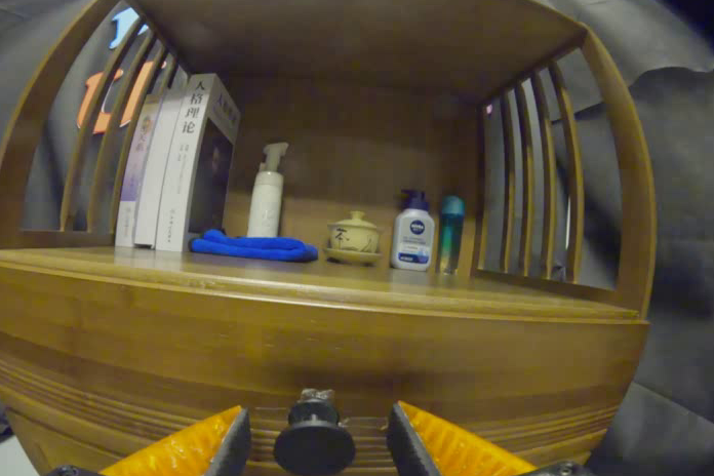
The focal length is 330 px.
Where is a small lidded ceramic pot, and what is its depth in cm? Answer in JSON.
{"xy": [354, 237], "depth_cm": 43.5}
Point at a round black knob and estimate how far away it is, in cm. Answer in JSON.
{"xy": [313, 441], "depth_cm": 12.5}
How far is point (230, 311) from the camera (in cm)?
15.8
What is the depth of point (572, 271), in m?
0.27
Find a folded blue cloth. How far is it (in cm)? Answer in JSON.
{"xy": [255, 245], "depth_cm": 36.4}
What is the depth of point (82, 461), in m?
0.16
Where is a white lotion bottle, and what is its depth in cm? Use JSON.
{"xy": [414, 234], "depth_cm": 47.9}
